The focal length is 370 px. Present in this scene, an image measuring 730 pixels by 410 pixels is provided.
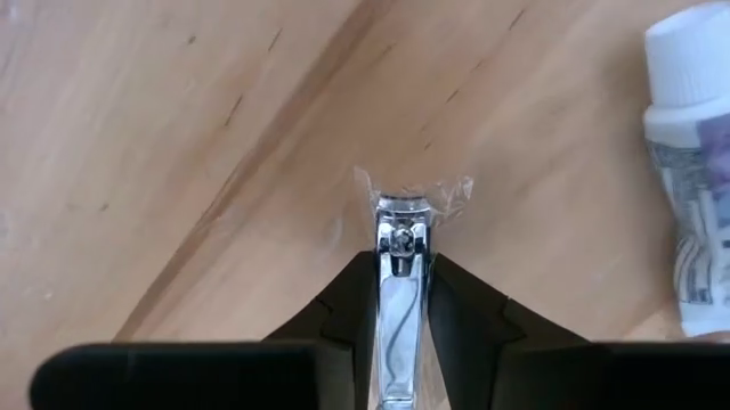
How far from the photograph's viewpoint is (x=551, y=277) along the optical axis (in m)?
0.115

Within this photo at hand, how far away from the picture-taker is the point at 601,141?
102 mm

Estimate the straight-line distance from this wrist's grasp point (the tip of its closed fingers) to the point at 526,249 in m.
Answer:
0.039

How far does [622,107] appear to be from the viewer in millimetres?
99

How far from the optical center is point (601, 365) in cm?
3.6

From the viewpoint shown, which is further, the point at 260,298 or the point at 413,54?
the point at 260,298

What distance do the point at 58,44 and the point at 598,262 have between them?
160mm

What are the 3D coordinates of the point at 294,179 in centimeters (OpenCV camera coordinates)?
(-2.0, -0.8, 10.2)

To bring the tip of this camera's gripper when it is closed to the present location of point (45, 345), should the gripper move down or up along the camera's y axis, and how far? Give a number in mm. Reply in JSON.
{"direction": "down", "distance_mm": 25}

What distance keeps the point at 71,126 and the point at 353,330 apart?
9.1 cm

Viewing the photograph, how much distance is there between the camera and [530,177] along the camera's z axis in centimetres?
10.5

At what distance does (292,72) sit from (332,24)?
15 millimetres

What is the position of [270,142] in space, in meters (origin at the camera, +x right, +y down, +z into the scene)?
(-0.026, -0.018, 0.099)

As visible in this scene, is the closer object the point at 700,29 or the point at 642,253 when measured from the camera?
the point at 700,29

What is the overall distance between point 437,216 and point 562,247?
0.041 metres

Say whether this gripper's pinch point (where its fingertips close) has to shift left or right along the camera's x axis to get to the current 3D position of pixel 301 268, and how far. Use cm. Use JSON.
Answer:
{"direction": "left", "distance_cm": 3.0}

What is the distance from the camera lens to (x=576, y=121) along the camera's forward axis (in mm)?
100

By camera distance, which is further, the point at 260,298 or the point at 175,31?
the point at 260,298

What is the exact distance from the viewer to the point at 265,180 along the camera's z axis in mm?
102

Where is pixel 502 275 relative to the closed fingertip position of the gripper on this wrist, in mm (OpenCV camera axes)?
(31, 1, 4)

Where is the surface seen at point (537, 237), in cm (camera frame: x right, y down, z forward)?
(5.1, 0.9, 11.1)

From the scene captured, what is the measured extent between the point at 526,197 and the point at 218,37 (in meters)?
0.093

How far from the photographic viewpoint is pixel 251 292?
0.368 ft

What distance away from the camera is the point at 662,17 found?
0.301 ft

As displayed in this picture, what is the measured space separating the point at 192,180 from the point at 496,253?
0.090 metres
